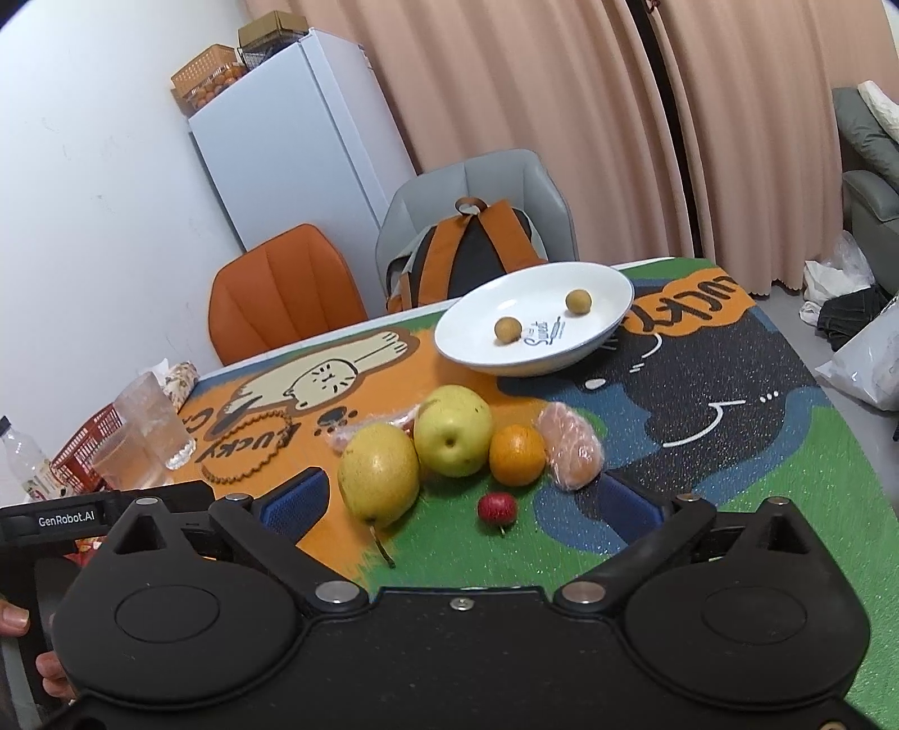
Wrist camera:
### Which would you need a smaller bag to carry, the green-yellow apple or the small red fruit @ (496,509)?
The small red fruit

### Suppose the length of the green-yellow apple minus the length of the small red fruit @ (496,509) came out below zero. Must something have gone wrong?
Yes

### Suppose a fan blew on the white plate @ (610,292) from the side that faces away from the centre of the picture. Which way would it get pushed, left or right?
Left

